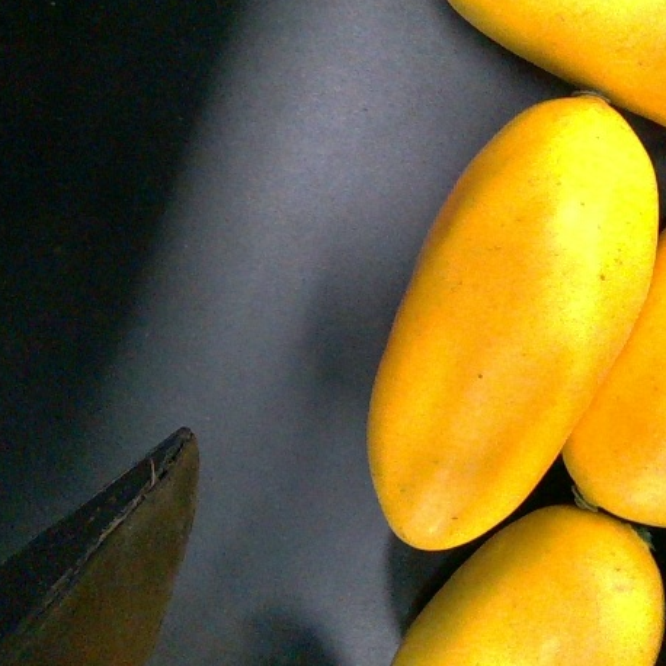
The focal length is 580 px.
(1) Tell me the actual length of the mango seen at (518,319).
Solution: About 4.4 inches.
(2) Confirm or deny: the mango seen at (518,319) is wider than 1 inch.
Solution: Yes.
